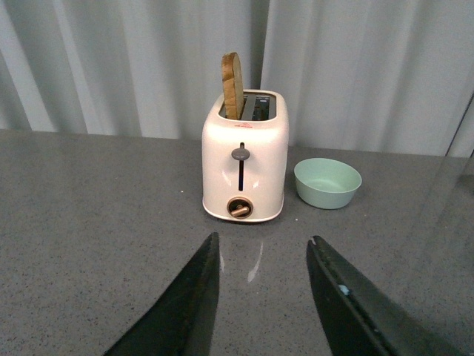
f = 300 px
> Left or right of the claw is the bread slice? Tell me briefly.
Left for the bread slice.
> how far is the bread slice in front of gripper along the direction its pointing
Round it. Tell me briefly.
Around 37 centimeters forward.
